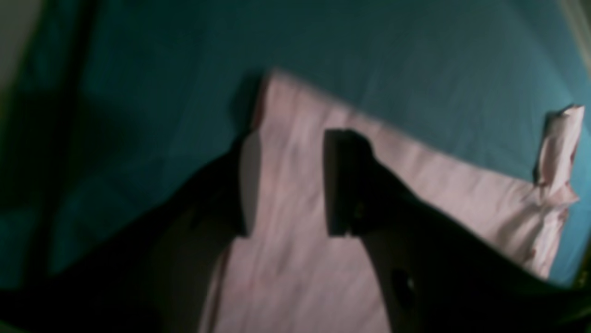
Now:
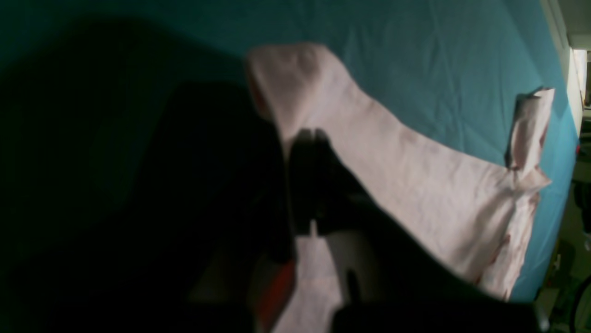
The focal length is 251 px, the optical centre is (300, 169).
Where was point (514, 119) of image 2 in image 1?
[543, 136]
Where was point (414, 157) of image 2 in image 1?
[431, 173]
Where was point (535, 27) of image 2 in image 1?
[575, 43]
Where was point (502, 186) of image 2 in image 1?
[527, 201]
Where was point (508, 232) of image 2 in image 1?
[533, 247]
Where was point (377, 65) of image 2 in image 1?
[398, 95]
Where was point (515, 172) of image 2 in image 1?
[542, 188]
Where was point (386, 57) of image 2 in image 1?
[406, 88]
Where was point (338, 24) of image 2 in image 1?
[364, 66]
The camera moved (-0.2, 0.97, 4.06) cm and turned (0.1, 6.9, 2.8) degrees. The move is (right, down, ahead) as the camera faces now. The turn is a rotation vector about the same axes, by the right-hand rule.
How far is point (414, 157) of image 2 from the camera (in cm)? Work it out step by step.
Same point in image 1: (431, 173)
Lens distortion: small
Corrected for the turn = (431, 173) rotated by (-0.1, -6.9, -2.8) degrees = (395, 168)
Disparity in x = 395 - 414 = -19 px
Pixels from centre = 395 - 300 = 95 px
Depth = (focal length · move right - pixels from centre · move ahead) / disparity = (251 · (-0.2) - 95 · 4.06) / (-19) = (-50.2 - 385.7) / (-19) = -435.9 / (-19) = 22.9 cm
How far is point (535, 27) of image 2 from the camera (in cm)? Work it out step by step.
Same point in image 1: (575, 43)
Lens distortion: too large to triangulate
Estimated depth ≈ 39.3 cm
